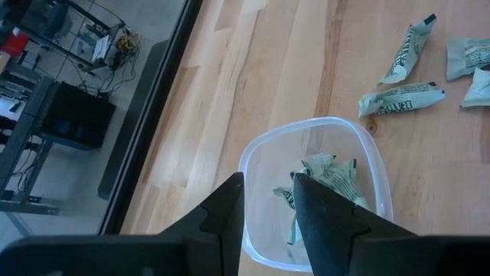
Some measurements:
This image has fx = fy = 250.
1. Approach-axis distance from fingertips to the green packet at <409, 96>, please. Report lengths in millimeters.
71 mm
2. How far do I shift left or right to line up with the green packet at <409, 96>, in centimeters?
10.0 cm right
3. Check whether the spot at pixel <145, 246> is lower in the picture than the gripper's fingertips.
yes
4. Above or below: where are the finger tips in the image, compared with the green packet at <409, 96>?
below
